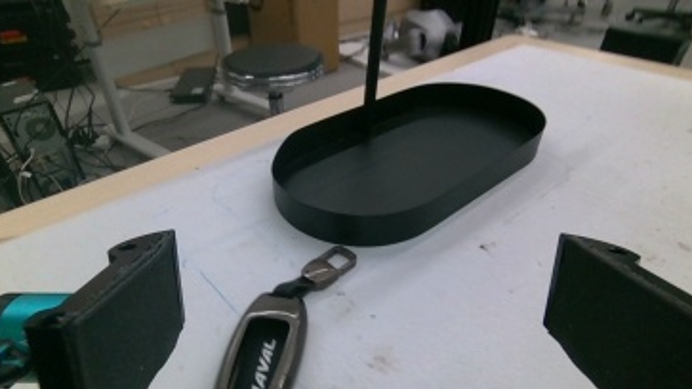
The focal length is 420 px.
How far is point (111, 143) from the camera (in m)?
1.76
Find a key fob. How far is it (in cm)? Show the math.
Pixel: (264, 349)
Edges: (225, 356), (291, 378)
Apparent span = √((291 − 225)² + (378 − 356)²) = 70 px
Physical span ≈ 3.8 cm
Distance = focal length × physical span ÷ apparent span = 420 × 3.8 ÷ 70 = 22.8 cm
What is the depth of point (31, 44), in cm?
218.7
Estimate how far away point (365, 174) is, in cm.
38.5
